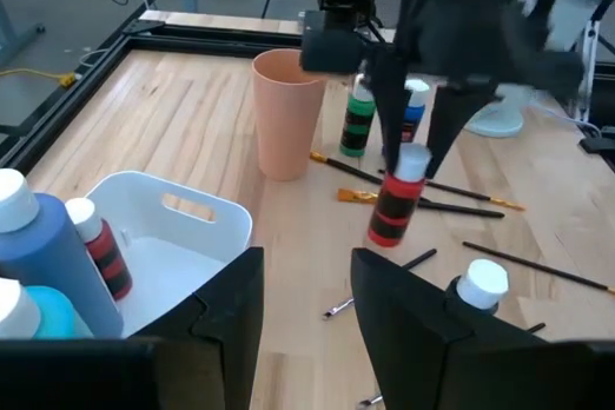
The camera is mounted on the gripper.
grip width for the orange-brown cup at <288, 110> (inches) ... 2.7
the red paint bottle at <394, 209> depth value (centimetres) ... 32.5
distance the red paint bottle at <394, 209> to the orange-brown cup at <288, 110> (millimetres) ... 142
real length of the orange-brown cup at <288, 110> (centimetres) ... 14.4
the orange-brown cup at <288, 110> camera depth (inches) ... 14.9
